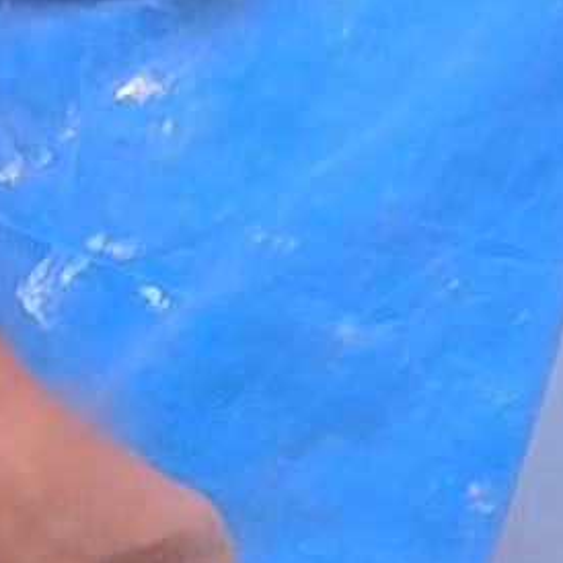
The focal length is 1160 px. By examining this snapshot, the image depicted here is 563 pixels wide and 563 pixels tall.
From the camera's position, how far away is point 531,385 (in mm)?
550

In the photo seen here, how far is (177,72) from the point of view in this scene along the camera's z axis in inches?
23.36

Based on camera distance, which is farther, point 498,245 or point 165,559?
point 498,245

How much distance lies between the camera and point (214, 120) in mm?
588

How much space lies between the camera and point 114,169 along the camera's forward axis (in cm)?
58.1

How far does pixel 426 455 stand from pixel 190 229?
0.519 feet

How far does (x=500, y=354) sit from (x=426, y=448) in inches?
2.31

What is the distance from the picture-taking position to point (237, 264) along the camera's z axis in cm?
55.4

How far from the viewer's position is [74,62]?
590 mm

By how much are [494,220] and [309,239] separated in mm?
94

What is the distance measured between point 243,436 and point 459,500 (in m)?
0.10

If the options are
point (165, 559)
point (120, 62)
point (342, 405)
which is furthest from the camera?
point (120, 62)

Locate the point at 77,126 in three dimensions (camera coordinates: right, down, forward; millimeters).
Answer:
(-101, -77, 588)

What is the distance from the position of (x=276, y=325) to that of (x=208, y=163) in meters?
0.10

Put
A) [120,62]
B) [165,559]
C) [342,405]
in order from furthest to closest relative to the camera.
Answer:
[120,62] → [342,405] → [165,559]

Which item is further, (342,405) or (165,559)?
(342,405)

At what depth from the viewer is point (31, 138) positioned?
1.902 ft

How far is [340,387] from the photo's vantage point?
538 millimetres

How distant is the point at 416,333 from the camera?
551mm

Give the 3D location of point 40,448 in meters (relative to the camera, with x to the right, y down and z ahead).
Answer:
(-0.068, 0.047, 0.336)

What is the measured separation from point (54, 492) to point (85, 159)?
27.9 centimetres

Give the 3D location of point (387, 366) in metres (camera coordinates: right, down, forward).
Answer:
(0.050, 0.040, 0.547)

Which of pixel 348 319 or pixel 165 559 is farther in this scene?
pixel 348 319
